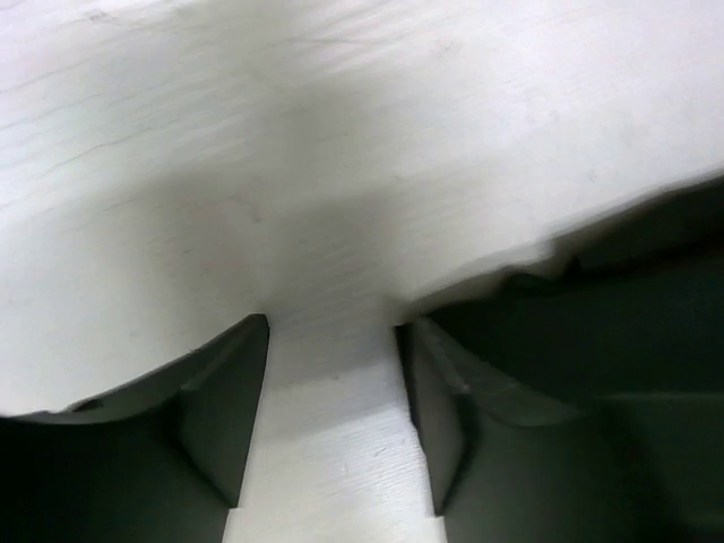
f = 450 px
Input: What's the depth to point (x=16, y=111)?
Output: 10.6 cm.
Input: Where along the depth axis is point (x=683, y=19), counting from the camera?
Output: 12.1 cm.
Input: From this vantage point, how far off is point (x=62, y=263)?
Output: 12.8 cm.
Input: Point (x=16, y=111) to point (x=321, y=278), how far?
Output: 9.1 cm.
